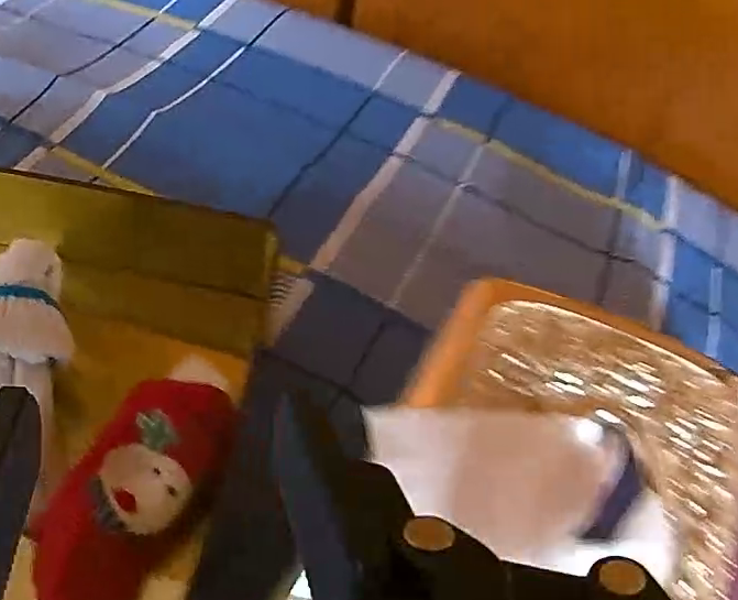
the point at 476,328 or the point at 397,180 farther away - the point at 397,180
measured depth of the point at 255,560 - 23.8 centimeters
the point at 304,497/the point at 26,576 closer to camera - the point at 304,497
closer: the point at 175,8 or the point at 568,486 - the point at 568,486
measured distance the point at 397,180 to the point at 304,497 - 29.7 centimeters
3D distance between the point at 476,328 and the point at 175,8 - 38.2 centimeters
